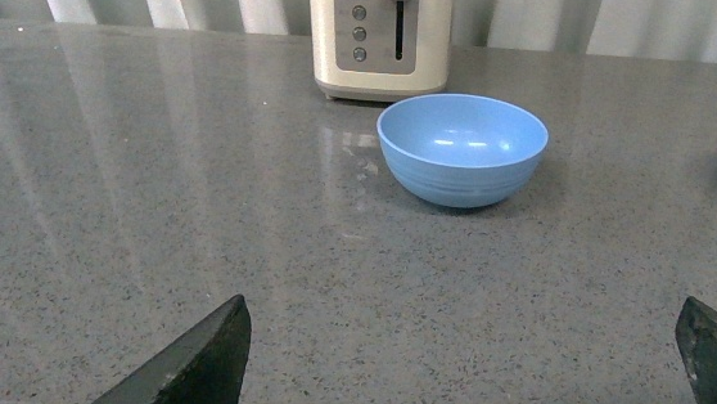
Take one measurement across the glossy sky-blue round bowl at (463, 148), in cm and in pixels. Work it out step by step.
True size ≈ 11.6 cm
Edge pixels: (379, 142), (540, 160)
Apparent size = √((540 − 379)² + (160 − 142)²) = 162 px
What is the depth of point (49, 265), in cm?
32.9
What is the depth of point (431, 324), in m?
0.295
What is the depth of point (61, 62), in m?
0.683
